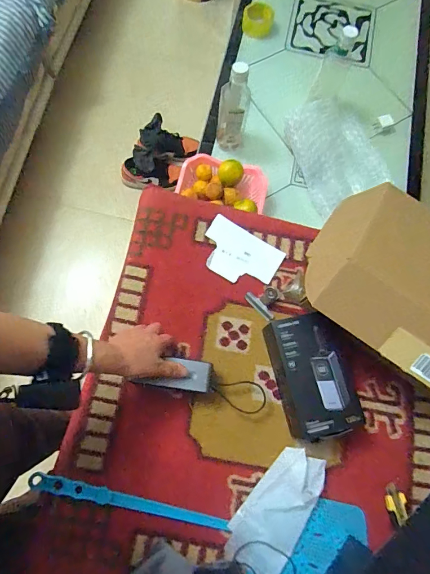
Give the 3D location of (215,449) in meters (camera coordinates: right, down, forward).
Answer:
(-0.001, 0.265, 0.608)

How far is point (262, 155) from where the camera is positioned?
1074mm

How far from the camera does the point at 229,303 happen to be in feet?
2.236

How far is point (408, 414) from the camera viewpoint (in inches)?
25.63

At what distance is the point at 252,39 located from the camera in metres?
1.280

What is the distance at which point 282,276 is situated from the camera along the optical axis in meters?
0.704

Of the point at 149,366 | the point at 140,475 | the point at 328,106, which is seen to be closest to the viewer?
the point at 149,366

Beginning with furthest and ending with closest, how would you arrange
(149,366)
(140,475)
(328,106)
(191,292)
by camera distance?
(328,106) > (191,292) > (140,475) > (149,366)

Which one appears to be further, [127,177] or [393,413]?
[127,177]

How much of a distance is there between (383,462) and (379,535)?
10.5 centimetres

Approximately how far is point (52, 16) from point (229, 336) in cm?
136.1

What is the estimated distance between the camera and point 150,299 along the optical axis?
671 millimetres

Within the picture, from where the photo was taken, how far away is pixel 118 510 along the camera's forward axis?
0.575 meters

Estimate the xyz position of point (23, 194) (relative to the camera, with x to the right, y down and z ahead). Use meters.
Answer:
(-0.746, -0.359, 1.422)

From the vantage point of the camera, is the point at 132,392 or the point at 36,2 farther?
the point at 36,2

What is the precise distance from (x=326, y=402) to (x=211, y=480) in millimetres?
223

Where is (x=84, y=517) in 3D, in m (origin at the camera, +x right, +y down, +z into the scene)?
(-0.200, 0.352, 0.565)

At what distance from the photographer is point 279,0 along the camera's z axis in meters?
1.337

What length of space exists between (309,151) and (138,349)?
2.626ft

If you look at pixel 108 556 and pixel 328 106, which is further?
pixel 328 106

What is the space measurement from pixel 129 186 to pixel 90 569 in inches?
50.89

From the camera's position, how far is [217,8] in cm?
184.0

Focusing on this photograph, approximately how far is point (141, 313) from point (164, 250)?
13.1cm
